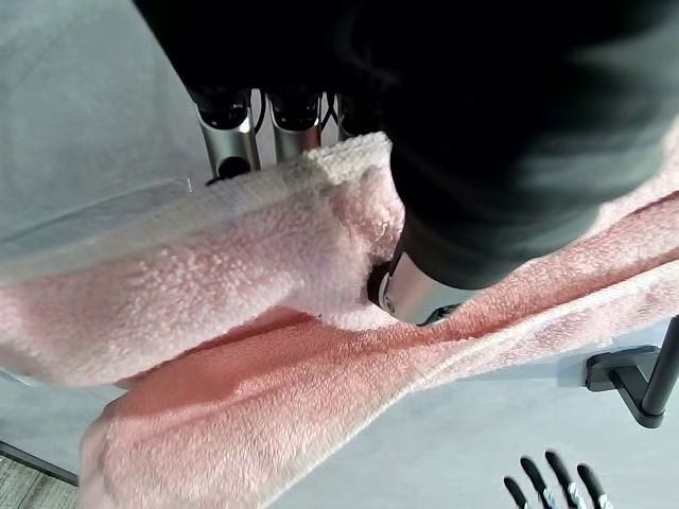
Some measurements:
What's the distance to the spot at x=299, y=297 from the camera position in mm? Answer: 135
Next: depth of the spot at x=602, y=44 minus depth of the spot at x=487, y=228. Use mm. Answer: -24
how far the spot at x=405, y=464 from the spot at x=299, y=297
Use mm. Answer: 508
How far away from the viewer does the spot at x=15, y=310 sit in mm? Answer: 133
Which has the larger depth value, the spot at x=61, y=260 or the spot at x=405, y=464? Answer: spot at x=405, y=464
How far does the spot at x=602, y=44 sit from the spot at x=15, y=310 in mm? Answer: 192
